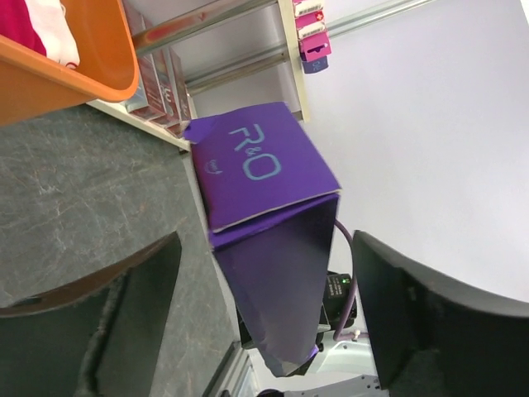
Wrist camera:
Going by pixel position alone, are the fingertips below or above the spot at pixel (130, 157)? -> below
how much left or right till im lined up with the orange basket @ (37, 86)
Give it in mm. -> left 171 mm
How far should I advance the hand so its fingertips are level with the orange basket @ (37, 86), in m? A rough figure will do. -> about 0.14 m
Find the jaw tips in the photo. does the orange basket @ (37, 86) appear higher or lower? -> higher
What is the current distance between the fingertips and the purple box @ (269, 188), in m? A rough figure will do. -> about 0.07 m
